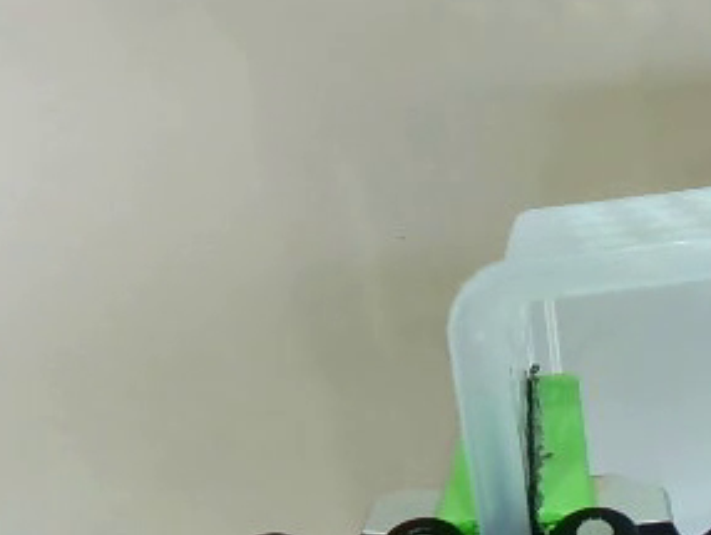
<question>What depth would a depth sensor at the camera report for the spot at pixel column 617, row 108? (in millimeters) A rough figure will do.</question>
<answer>about 195 mm</answer>
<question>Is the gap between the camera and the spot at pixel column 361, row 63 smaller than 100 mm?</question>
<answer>nope</answer>
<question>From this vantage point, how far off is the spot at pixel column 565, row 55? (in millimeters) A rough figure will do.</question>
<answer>about 195 mm</answer>
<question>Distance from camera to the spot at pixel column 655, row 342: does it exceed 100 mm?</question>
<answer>yep</answer>
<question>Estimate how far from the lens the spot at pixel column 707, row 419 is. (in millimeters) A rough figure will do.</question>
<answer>about 201 mm</answer>
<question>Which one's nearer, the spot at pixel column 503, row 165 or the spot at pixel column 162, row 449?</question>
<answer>the spot at pixel column 503, row 165</answer>
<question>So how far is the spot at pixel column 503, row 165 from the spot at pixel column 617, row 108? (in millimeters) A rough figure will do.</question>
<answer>about 30 mm</answer>
